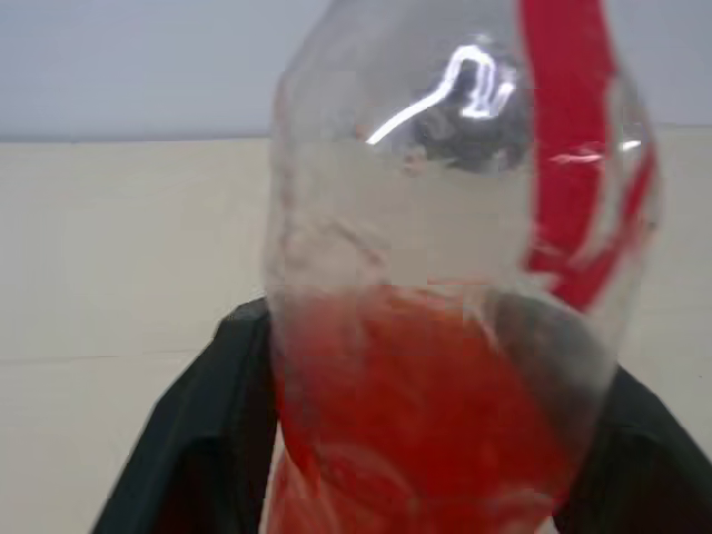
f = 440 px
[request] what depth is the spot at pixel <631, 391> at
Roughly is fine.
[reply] around 74 millimetres
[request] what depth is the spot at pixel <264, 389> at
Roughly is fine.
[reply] around 71 millimetres
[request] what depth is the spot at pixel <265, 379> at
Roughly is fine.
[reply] around 72 millimetres
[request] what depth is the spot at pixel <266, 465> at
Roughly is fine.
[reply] around 72 millimetres
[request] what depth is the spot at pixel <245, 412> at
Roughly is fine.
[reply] around 64 millimetres
